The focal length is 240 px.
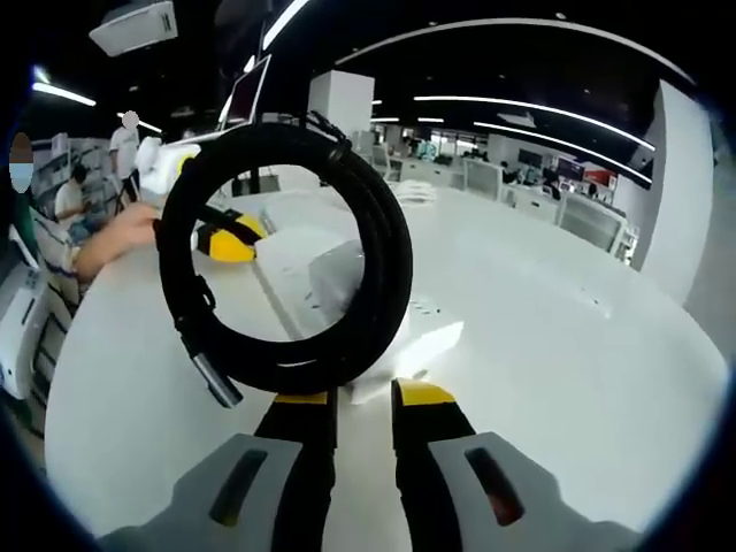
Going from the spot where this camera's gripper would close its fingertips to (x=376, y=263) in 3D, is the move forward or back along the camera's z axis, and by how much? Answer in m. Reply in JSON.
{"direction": "back", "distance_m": 0.034}

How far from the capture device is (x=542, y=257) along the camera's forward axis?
0.356 m

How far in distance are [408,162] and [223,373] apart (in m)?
3.174

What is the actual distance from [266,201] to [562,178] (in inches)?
204.70

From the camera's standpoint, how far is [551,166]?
11.181 ft

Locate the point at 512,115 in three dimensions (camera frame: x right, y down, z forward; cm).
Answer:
(290.3, -318.4, 341.9)

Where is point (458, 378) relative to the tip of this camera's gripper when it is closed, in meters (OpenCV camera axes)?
(0.049, 0.013, 0.015)

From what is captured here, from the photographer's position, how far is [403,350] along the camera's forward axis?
0.120m

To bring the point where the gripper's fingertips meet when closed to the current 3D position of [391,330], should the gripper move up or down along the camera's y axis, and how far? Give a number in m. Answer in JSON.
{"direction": "up", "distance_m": 0.034}

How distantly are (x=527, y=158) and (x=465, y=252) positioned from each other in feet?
16.996

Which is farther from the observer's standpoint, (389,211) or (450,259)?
(450,259)

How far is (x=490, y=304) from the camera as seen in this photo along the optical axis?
22.0cm

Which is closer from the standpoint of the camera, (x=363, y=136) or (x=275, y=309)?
(x=275, y=309)

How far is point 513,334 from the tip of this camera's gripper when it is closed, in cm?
12.9

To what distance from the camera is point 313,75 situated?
384.0 cm

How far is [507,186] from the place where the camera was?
1905mm

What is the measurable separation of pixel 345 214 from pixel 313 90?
17.415 ft

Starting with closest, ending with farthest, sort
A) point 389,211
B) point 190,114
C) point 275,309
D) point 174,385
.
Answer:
1. point 389,211
2. point 174,385
3. point 275,309
4. point 190,114

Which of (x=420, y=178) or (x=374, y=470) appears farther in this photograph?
(x=420, y=178)

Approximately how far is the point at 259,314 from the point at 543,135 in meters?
5.532

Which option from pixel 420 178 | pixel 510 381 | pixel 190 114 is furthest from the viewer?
pixel 190 114

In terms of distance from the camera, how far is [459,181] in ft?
7.538

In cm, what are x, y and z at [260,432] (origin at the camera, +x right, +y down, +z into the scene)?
(-3.5, 5.2, 6.3)

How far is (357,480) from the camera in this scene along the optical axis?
0.087m

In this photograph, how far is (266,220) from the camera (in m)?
0.385

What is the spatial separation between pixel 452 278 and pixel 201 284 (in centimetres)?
23.7

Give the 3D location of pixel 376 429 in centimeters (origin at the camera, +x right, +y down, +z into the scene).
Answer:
(0.6, 8.3, 11.3)
